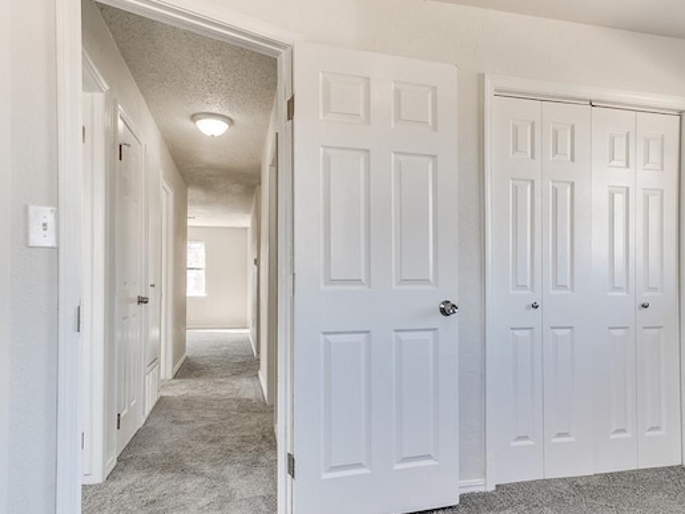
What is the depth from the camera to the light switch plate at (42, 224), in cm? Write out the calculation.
Edge pixels: (42, 205), (42, 248)
True span across the view ~ 12.7 cm
Span in pixels = 248 - 205 = 43 px
Focal length ~ 470 px
Depth = focal length * true span / span in pixels = 470 * 12.7 / 43 = 138.8 cm
